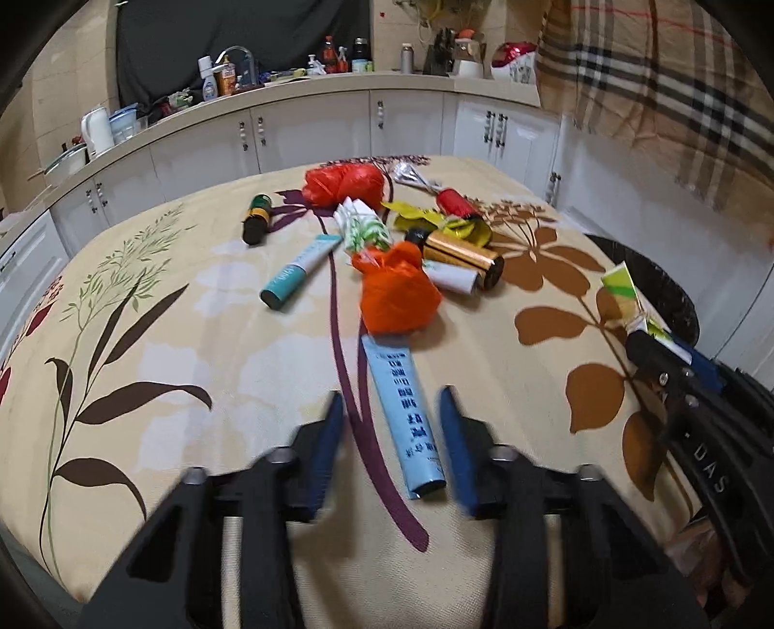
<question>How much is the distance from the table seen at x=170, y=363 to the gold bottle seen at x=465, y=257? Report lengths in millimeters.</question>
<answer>198 millimeters</answer>
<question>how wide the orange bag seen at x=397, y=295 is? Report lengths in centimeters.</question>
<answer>3.6 centimeters</answer>
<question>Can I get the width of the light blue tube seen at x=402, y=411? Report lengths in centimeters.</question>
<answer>1.7 centimeters</answer>
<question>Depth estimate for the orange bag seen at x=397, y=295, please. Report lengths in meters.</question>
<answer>0.138 meters</answer>
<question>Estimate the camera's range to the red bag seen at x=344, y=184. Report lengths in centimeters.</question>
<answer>24.8 centimeters</answer>
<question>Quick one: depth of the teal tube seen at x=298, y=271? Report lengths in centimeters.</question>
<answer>18.6 centimeters</answer>
